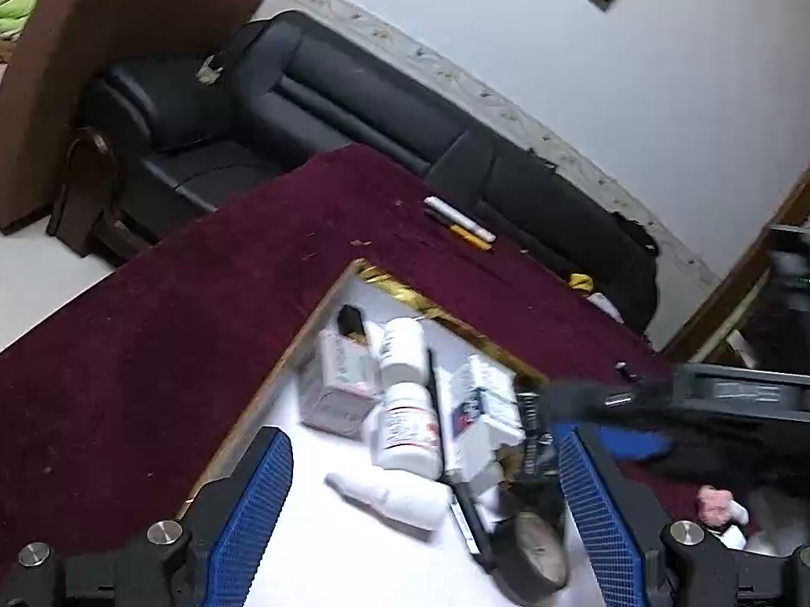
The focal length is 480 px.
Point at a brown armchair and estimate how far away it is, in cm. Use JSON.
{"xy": [51, 57], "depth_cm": 74.0}
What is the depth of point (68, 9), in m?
0.683
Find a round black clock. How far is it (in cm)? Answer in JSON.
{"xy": [534, 548], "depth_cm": 24.4}
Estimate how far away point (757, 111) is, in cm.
153.0
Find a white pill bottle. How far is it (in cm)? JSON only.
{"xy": [402, 403], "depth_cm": 26.7}
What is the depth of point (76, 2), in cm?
68.5
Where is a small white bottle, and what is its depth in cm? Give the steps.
Location: (397, 493)
Edge pixels: (330, 471), (448, 512)
Size in the image = √((448 - 330)² + (512 - 471)²) = 125 px
Physical size ≈ 6.2 cm
Depth = focal length × physical size / size in the image = 480 × 6.2 / 125 = 23.8 cm
